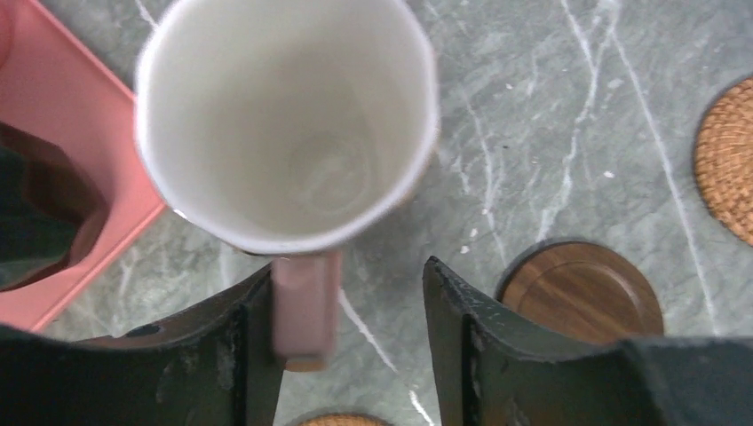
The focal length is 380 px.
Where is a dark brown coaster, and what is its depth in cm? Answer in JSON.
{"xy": [576, 288], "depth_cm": 20.3}
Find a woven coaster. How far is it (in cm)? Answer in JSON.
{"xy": [725, 135], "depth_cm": 21.3}
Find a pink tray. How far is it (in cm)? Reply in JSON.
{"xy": [67, 102], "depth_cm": 21.2}
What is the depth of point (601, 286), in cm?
20.3
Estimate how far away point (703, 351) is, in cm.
3.3
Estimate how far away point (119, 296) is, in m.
0.205
